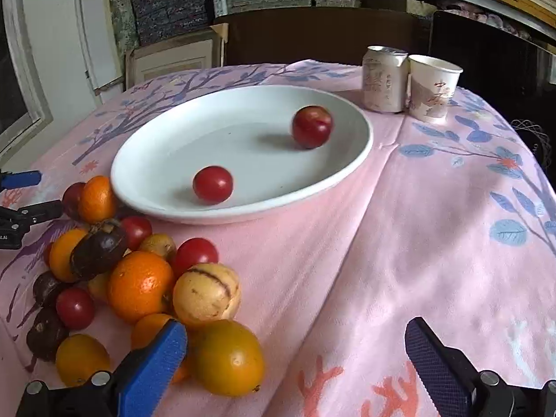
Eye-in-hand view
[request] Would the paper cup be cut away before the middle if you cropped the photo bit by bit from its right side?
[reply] yes
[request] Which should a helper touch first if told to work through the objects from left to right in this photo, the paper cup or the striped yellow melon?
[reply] the striped yellow melon
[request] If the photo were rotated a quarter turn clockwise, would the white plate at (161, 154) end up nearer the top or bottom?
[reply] top
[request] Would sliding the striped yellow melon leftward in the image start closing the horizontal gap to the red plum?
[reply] no
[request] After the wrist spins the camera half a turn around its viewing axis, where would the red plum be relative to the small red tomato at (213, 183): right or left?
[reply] left
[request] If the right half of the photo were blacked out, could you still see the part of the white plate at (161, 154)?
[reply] yes
